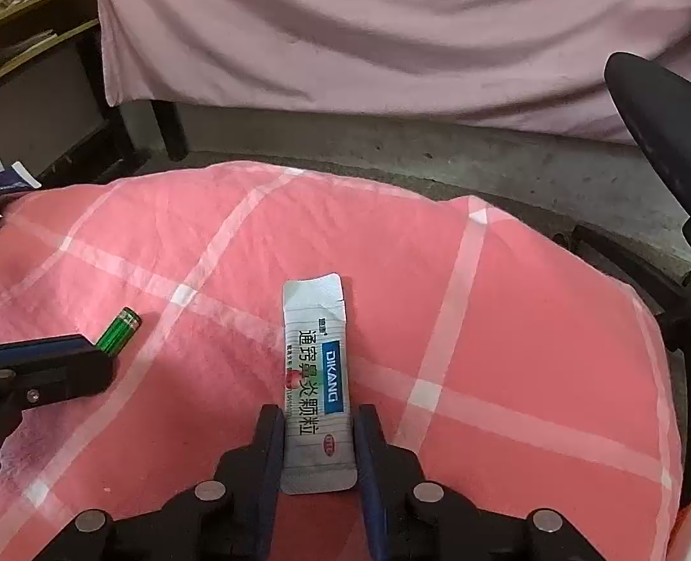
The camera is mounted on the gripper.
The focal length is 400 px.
1. what depth is the pink curtain @ (381, 2) at
66.1cm.
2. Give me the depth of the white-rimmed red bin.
This photo doesn't show any white-rimmed red bin.
